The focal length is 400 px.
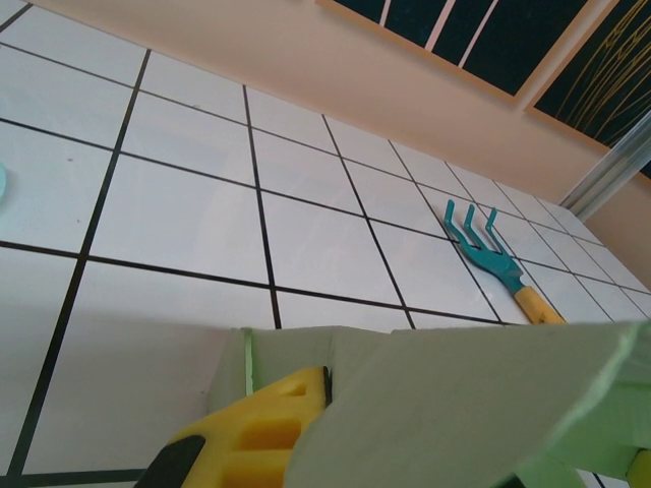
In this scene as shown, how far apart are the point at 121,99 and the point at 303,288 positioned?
0.213 meters

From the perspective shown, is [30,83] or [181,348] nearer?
[181,348]

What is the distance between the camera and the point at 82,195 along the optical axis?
0.224 meters

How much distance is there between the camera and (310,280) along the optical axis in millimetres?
259

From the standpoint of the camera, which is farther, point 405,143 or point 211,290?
point 405,143

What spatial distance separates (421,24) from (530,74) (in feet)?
0.619

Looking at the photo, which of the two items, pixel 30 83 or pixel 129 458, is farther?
pixel 30 83

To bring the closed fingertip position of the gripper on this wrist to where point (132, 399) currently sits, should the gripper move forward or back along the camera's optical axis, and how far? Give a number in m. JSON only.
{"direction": "forward", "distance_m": 0.065}

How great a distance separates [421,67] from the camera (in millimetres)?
516

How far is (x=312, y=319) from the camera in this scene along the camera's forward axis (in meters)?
0.234

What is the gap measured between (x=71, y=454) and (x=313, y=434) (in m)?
0.119

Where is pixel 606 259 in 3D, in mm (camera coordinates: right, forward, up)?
(419, 589, -20)

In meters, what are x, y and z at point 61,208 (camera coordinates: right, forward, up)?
(-0.138, 0.210, 0.020)

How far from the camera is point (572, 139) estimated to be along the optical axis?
651 mm

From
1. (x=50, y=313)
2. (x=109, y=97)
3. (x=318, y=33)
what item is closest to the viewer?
(x=50, y=313)

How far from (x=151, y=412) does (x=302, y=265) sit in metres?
0.132

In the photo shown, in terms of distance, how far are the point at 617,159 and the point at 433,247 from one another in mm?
533

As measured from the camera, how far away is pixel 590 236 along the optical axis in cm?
64.3

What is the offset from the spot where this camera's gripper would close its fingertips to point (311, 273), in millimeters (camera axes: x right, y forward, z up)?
(-9, 170, 16)

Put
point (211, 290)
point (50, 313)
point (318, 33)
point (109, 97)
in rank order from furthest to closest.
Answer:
point (318, 33) → point (109, 97) → point (211, 290) → point (50, 313)

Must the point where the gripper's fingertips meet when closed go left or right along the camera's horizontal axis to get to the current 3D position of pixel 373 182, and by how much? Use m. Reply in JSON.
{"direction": "right", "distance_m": 0.050}

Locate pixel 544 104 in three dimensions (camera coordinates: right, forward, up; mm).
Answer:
(329, 594, 212)

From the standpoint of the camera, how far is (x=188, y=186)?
0.272 m

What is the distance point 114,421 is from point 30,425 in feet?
0.086

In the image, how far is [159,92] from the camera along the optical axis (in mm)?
349

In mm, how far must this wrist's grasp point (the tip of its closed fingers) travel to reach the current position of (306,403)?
19

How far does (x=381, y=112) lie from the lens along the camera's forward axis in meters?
0.546
